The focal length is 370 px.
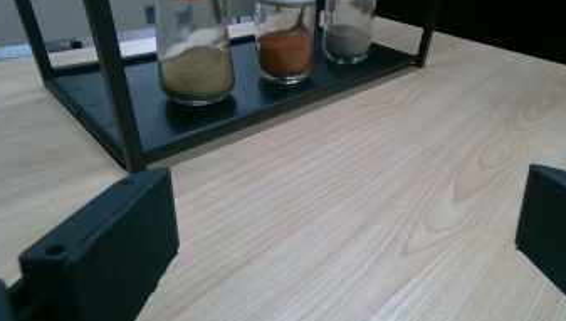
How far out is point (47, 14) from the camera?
143.1cm

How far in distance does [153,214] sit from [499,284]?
0.208 metres

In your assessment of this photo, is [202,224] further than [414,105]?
No

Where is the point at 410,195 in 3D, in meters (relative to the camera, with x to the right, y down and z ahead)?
(0.098, 0.027, 0.273)

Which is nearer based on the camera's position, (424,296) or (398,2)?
(424,296)

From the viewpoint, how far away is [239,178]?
28.4cm

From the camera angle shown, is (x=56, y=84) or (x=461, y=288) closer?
(x=461, y=288)

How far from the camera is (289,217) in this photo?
250mm

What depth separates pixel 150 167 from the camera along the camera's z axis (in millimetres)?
295

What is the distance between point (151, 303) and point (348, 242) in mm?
118

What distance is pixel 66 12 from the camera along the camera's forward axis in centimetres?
147.3

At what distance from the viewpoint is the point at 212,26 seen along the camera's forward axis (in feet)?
1.037

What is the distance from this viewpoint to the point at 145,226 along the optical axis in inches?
3.11

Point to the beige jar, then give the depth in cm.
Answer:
(197, 57), 32.1 cm

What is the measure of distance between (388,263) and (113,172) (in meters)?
0.211

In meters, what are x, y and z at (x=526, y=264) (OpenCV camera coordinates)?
(0.154, 0.066, 0.220)

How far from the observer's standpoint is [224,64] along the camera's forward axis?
0.340m

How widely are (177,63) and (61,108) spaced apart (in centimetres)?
13.3
